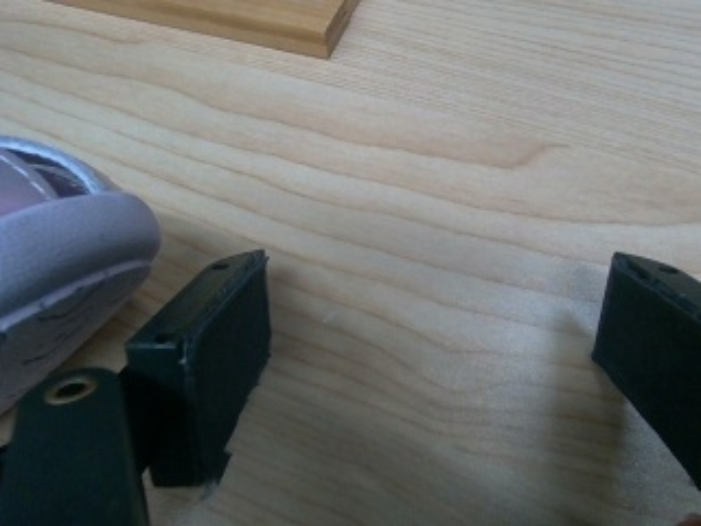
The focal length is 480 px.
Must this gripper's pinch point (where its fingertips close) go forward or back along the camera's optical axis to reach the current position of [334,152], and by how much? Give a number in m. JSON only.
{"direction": "forward", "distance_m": 0.021}

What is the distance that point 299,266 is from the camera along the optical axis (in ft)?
0.380

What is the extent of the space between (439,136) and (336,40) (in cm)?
5.0

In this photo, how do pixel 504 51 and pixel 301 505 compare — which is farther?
pixel 504 51

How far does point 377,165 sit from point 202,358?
79 millimetres

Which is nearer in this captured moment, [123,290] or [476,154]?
[123,290]

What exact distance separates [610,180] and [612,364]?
0.179 ft

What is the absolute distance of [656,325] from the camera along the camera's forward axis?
7.1cm

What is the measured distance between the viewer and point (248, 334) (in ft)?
0.277

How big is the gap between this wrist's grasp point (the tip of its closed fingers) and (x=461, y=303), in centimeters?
0.9

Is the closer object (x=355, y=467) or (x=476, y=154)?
(x=355, y=467)

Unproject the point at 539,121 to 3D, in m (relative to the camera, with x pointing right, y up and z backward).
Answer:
(0.054, 0.041, -0.132)

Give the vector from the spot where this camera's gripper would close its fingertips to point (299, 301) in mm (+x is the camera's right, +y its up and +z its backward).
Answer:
(-29, -2, 0)

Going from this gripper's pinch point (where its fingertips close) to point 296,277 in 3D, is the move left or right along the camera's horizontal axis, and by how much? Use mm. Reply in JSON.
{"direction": "left", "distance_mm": 30}

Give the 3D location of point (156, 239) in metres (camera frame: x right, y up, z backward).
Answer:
(-0.036, 0.004, -0.092)

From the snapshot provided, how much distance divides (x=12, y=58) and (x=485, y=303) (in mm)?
166

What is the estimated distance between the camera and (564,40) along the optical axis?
0.148m

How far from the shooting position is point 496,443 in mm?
93

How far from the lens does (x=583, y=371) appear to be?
3.87 inches

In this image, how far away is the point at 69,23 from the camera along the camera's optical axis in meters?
0.167

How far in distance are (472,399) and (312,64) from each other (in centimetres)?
11.1

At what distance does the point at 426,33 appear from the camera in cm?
15.3

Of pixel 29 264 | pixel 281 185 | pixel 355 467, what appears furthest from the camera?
pixel 281 185

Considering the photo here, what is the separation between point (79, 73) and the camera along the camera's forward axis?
0.506 feet

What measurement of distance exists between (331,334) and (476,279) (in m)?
0.036

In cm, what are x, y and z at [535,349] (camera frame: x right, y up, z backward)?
(4.1, -1.9, -10.1)

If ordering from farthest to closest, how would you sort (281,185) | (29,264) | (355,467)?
(281,185)
(355,467)
(29,264)
